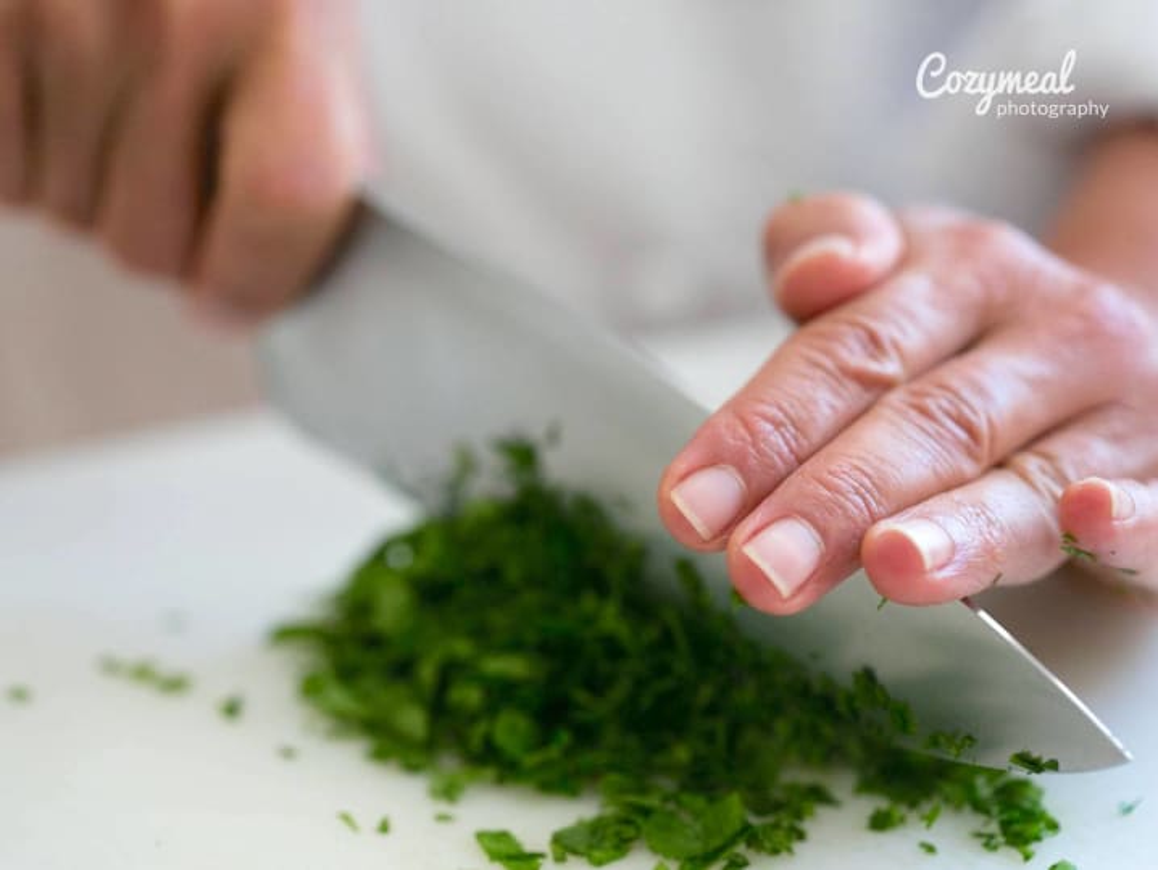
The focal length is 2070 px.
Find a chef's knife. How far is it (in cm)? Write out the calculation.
Location: (616, 439)
Opposite edges: (320, 291), (1120, 762)
Span in pixels = sqrt((1120 - 320)**2 + (762 - 291)**2) = 928 px
True span ~ 17.5 cm
Distance from the camera = focal length * true span / span in pixels = 2070 * 17.5 / 928 = 39.0 cm
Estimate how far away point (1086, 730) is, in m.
0.311
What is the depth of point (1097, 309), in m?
0.354
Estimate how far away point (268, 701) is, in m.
0.388
